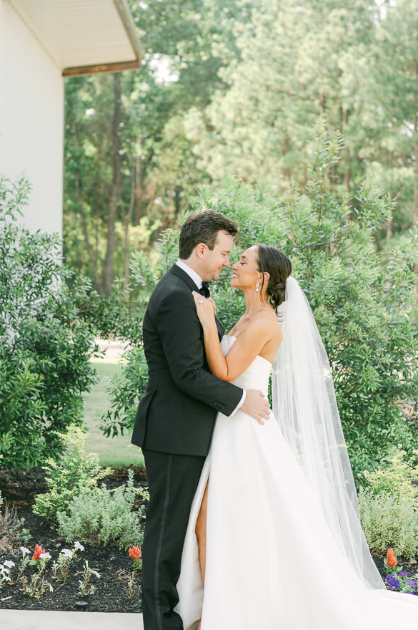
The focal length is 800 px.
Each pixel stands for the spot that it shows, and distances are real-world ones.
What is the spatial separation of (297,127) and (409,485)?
26501 millimetres

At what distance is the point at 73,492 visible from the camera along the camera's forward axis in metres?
5.70

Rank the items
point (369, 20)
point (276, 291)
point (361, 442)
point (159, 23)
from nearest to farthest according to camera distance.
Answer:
1. point (276, 291)
2. point (361, 442)
3. point (369, 20)
4. point (159, 23)

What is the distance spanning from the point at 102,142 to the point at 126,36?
30.2 meters

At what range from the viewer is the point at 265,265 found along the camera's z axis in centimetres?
425

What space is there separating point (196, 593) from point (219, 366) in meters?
1.18

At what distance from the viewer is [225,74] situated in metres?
35.6

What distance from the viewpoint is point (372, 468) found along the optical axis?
6066 mm

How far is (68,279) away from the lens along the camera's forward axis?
7.16 metres

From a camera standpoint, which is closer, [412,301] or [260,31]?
[412,301]

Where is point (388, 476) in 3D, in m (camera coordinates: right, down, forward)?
(1.24, 1.11, 5.57)

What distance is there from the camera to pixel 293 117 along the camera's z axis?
3085 centimetres

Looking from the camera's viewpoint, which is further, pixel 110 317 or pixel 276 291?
pixel 110 317

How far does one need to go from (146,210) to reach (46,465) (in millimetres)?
38443

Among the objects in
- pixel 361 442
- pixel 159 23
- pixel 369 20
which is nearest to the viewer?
pixel 361 442

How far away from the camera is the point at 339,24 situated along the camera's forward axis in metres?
29.0

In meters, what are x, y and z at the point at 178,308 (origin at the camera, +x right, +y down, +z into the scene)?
(-0.15, -0.03, 3.94)

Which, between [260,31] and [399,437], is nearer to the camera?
[399,437]

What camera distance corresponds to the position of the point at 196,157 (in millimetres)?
41465

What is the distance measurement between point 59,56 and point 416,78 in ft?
53.4

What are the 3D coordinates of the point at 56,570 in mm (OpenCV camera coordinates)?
(-930, 1551, 4960)

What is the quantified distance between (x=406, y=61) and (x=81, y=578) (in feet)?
81.2

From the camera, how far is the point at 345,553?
14.2ft
